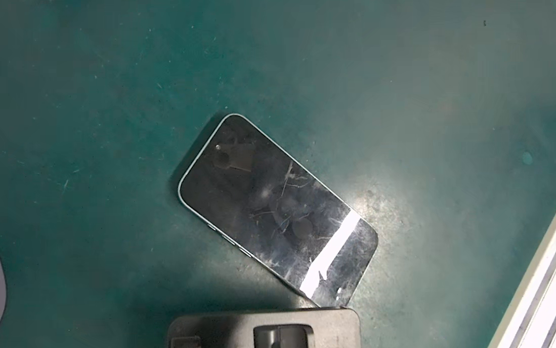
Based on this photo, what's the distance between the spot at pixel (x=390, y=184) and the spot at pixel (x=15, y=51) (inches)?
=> 11 inches
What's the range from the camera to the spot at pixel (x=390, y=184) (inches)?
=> 11 inches
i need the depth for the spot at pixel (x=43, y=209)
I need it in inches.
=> 8 inches
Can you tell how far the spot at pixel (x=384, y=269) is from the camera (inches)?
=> 11 inches
